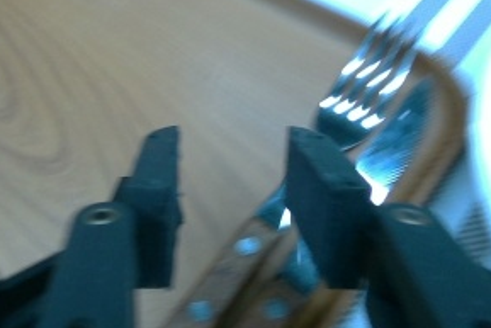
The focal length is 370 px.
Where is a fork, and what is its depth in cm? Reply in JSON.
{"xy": [355, 102], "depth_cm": 16.0}
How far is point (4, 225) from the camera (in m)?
0.162
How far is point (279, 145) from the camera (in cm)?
15.8
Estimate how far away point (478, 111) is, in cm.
11.7
